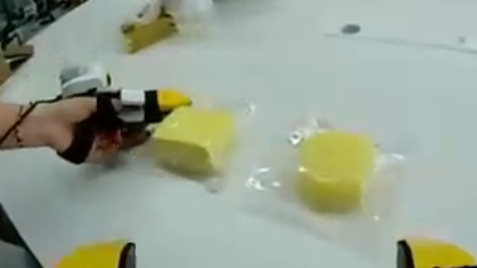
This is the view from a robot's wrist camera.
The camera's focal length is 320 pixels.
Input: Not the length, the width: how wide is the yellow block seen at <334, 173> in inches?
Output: 2.8 inches
